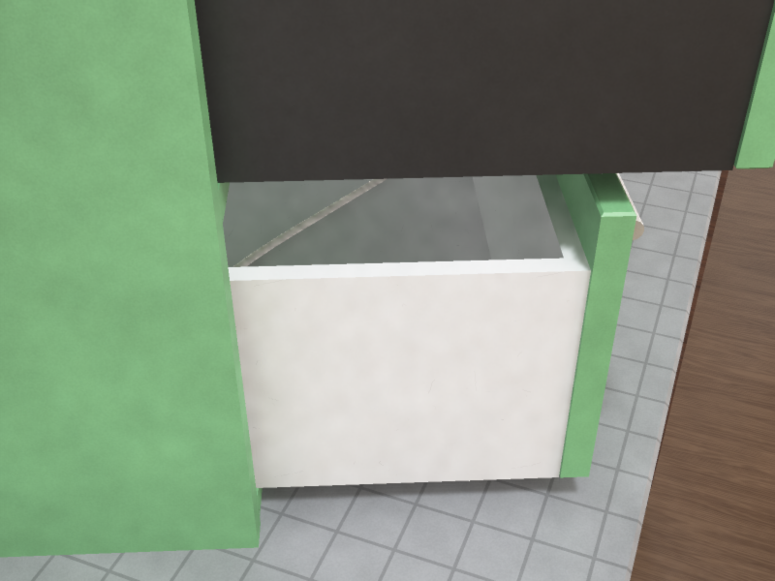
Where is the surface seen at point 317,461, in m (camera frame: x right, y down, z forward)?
(-0.028, 0.069, 0.384)

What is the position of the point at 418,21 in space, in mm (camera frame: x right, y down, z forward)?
(9, -78, 276)

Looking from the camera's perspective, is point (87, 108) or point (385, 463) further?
point (385, 463)

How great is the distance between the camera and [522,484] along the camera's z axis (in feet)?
1.343

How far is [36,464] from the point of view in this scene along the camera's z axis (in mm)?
349

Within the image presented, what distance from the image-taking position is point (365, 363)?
35.4 centimetres

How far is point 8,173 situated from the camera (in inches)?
10.88

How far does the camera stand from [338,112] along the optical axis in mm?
292

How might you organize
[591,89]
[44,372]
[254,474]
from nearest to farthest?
1. [591,89]
2. [44,372]
3. [254,474]

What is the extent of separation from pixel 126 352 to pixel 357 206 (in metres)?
0.262

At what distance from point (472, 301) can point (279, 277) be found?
0.226ft

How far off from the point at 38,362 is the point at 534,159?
0.585ft

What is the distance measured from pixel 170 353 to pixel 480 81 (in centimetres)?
13.6

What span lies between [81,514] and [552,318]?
19.5cm

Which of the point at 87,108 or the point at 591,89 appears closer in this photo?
the point at 87,108

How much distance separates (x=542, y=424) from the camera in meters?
0.377

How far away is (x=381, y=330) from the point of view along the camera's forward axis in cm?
34.5

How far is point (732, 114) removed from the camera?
29.8cm

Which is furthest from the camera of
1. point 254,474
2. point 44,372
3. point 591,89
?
point 254,474

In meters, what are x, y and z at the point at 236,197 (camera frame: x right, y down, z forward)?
(-0.091, -0.056, 0.571)

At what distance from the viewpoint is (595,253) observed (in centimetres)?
32.6

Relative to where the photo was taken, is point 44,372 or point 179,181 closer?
point 179,181

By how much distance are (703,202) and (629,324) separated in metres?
0.140
